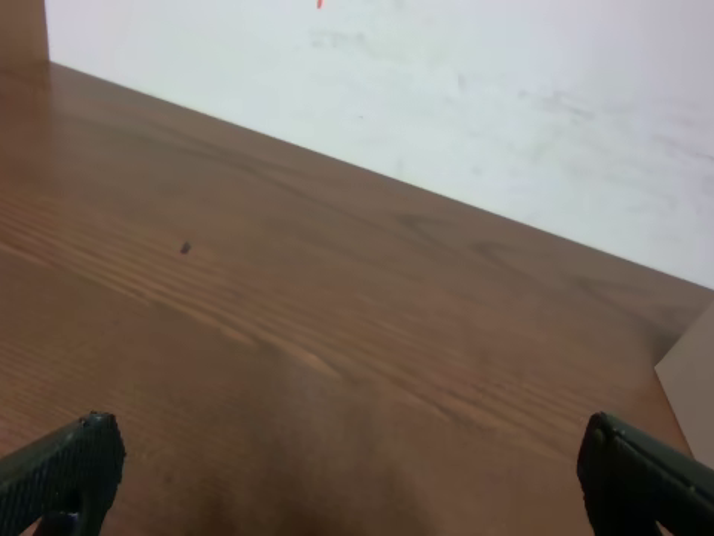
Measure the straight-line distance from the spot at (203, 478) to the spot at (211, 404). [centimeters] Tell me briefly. distance from the spot at (203, 478) to the spot at (211, 404) is roughly 4.7 centimeters
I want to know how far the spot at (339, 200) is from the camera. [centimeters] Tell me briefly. Looking through the camera, the spot at (339, 200) is about 53.6 centimeters away.
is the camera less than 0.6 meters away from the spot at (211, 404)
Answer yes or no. yes
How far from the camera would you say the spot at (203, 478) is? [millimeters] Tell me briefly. The spot at (203, 478) sits 242 millimeters from the camera.
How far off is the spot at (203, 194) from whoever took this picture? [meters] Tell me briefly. The spot at (203, 194) lies at roughly 0.473 meters from the camera.
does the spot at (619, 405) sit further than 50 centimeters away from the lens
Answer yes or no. no
